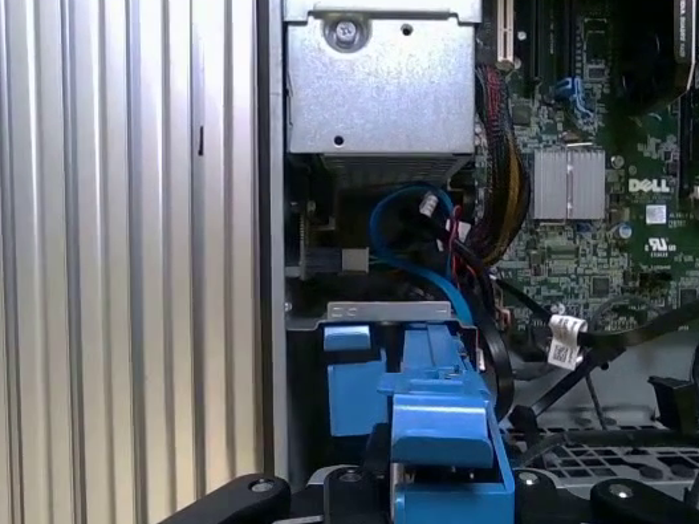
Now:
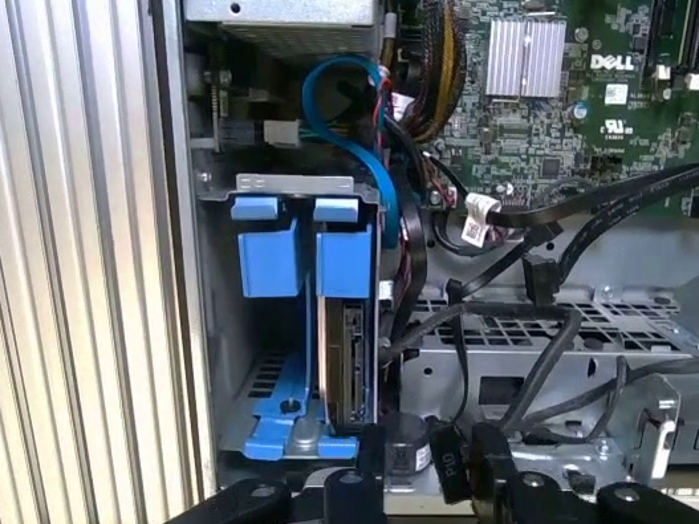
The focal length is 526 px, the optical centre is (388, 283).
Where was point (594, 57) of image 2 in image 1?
[632, 181]
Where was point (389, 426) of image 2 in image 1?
out of view
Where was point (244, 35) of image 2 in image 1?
[334, 166]
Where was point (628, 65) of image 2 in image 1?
[663, 188]
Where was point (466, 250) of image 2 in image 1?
[521, 373]
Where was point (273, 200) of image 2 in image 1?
[365, 329]
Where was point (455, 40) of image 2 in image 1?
[520, 168]
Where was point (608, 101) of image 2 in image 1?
[649, 221]
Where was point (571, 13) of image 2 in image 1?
[605, 144]
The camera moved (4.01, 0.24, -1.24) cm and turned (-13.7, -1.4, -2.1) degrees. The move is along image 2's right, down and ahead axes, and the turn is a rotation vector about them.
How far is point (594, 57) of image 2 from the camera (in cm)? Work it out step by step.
Same point in image 1: (632, 181)
Lens distortion: small
Corrected for the turn = (632, 181) rotated by (13.7, 1.4, 2.1) degrees = (674, 50)
Disparity in x = 674 - 594 = 80 px
Pixels from centre = 674 - 388 = 286 px
Depth = (focal length * move right - pixels from centre * move ahead) / disparity = (526 * 4.01 - 286 * (-1.24)) / 80 = (2109.26 - (-354.64)) / 80 = 2463.9 / 80 = 30.8 cm
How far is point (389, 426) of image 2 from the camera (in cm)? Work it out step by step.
Same point in image 1: out of view, so can't triangulate
Depth by eye ~ 26.4 cm
